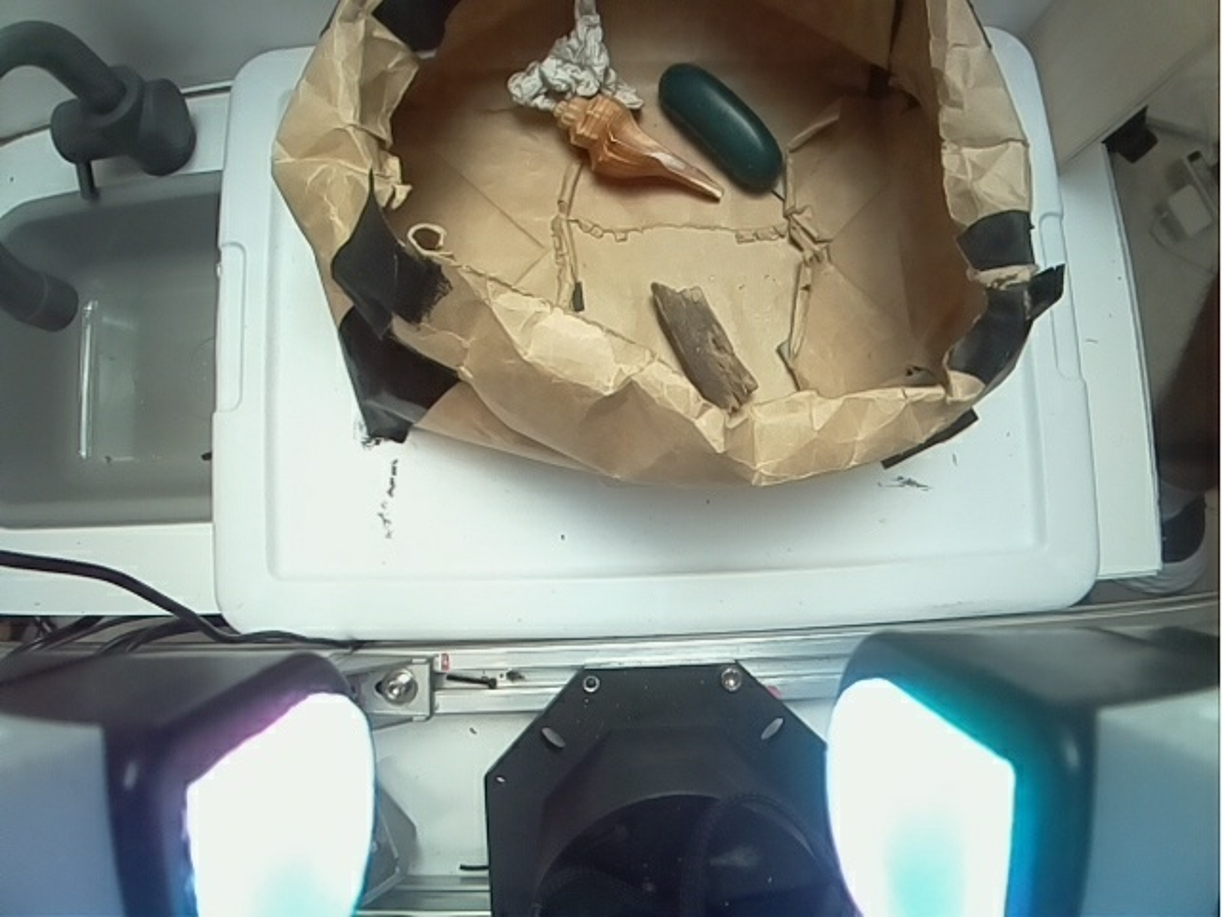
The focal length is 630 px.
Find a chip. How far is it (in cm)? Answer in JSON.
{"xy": [699, 342], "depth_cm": 28.6}
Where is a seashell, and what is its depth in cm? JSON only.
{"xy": [621, 136], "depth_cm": 28.4}
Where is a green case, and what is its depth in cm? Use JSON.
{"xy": [720, 125], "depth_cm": 28.7}
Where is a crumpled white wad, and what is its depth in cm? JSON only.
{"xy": [569, 73], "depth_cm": 27.8}
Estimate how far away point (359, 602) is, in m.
0.29
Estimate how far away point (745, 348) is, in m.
0.29
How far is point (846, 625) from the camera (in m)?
0.28
